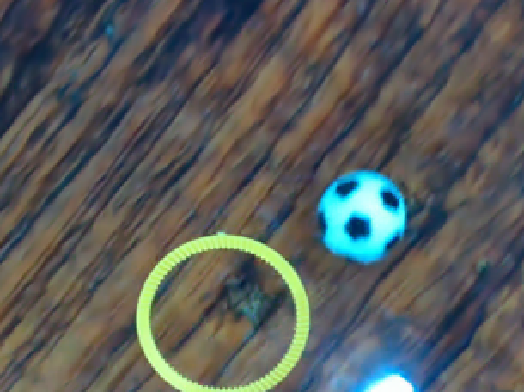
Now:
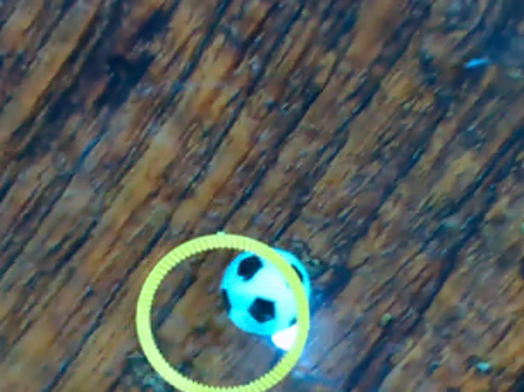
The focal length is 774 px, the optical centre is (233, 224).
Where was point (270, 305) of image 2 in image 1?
[365, 225]
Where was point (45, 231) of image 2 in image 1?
[156, 153]
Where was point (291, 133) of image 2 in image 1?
[392, 71]
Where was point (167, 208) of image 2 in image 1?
[269, 139]
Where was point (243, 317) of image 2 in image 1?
[338, 237]
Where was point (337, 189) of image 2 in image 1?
[436, 129]
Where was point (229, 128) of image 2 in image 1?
[333, 64]
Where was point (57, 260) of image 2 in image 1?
[165, 182]
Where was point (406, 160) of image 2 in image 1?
[507, 104]
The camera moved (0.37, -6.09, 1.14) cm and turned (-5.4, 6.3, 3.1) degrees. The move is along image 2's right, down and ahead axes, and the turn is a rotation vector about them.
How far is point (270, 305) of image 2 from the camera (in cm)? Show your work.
Same point in image 1: (365, 225)
Lens distortion: small
Without the rotation = (365, 225) rotated by (5.4, -6.3, -3.1) degrees = (277, 147)
Parallax in y = 147 - 305 = -158 px
Pixels from centre = 147 - 224 = -77 px
Depth = (focal length * move down - pixels from centre * move ahead) / parallax = (774 * (-6.09) - (-77) * 1.14) / (-158) = (-4713.66 - (-87.78)) / (-158) = -4625.88 / (-158) = 29.3 cm
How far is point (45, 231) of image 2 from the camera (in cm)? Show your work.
Same point in image 1: (156, 153)
Lens distortion: small
Without the rotation = (156, 153) rotated by (5.4, -6.3, -3.1) degrees = (61, 83)
Parallax in y = 83 - 231 = -148 px
Pixels from centre = 83 - 224 = -141 px
Depth = (focal length * move down - pixels from centre * move ahead) / parallax = (774 * (-6.09) - (-141) * 1.14) / (-148) = (-4713.66 - (-160.74)) / (-148) = -4552.92 / (-148) = 30.8 cm
